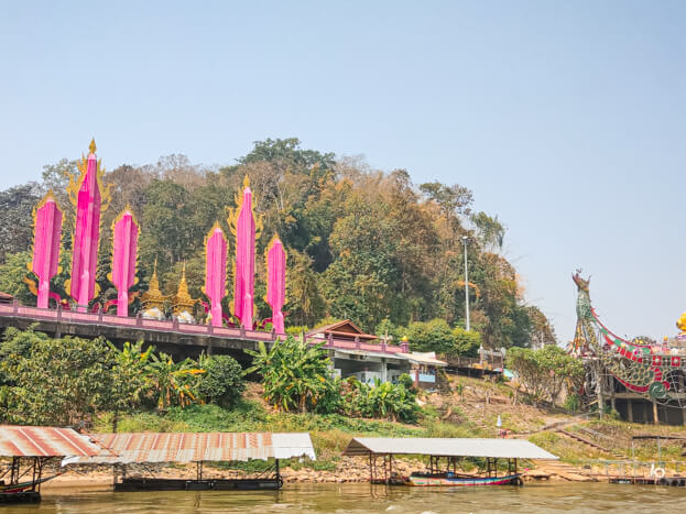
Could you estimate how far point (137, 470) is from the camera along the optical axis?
881 inches

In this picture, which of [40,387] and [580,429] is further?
[580,429]

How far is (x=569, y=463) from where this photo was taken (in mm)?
29360

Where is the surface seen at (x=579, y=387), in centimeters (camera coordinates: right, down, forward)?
(1439, 799, 3974)

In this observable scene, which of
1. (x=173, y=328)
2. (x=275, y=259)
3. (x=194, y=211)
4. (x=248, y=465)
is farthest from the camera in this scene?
(x=194, y=211)

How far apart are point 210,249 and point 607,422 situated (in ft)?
78.0

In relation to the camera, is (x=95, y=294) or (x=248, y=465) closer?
(x=248, y=465)

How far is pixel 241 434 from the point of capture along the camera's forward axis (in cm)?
2062

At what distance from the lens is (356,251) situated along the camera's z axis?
47.5m

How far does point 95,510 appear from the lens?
15868 mm

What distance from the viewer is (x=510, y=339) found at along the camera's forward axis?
5347cm

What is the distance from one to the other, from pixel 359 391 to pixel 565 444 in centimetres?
1044

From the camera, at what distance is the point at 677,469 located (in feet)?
96.2

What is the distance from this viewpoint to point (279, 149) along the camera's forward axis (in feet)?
207

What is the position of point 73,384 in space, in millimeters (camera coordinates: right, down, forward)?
(-9618, 4551, 22877)

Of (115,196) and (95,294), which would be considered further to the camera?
(115,196)

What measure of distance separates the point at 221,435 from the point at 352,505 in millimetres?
4980

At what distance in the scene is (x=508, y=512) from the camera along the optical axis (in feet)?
56.7

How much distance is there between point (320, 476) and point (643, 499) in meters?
11.2

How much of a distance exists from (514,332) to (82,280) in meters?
35.4

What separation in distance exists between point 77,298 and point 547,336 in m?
39.2

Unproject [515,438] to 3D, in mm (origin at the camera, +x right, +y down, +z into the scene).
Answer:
(8503, 8954, 31933)

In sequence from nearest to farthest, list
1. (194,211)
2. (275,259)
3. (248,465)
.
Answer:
(248,465) < (275,259) < (194,211)
